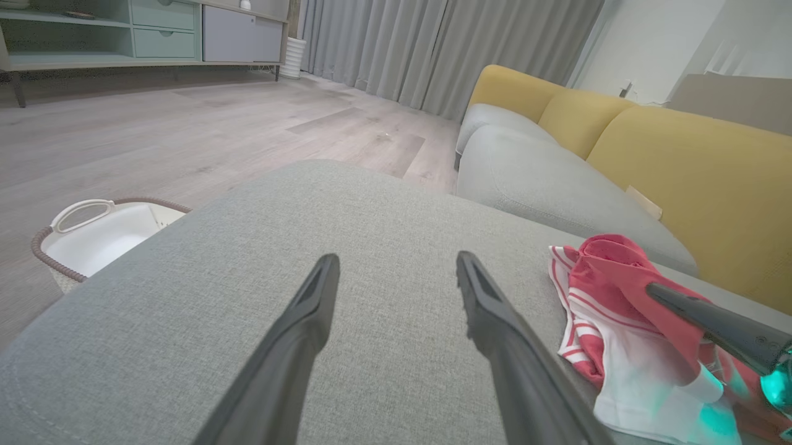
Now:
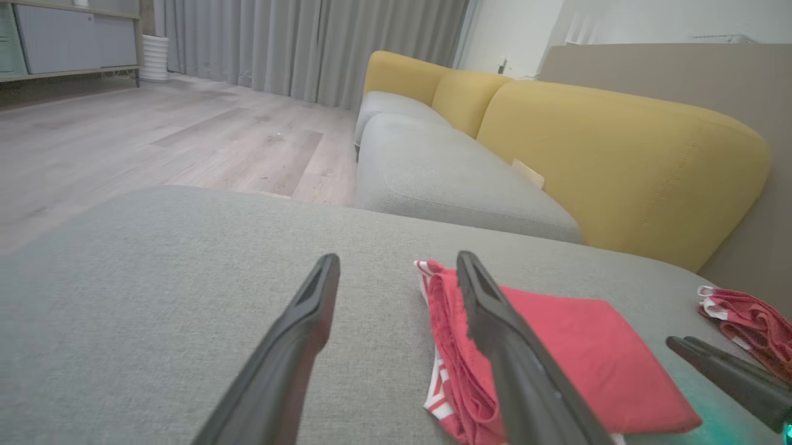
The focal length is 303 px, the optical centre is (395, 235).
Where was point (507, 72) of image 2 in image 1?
[631, 96]
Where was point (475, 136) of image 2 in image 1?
[585, 157]
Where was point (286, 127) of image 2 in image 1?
[393, 129]
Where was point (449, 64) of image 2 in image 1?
[563, 83]
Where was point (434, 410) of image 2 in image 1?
[568, 356]
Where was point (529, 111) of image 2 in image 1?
[654, 139]
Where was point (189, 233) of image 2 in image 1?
[363, 194]
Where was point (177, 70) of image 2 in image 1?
[306, 69]
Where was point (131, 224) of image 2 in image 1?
[322, 181]
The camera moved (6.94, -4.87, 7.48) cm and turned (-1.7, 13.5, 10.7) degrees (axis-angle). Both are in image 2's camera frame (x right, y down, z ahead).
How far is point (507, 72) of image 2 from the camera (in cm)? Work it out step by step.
Match in image 1: (631, 96)
Lens distortion: too large to triangulate
Depth: about 210.4 cm
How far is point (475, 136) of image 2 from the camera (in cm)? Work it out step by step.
Match in image 1: (585, 157)
Lens distortion: small
With the camera's turn undone = (585, 157) rotated by (1.7, -13.5, -10.7) degrees = (482, 131)
Disparity in x = 482 - 475 = 7 px, too small to triangulate
Depth: about 174.4 cm
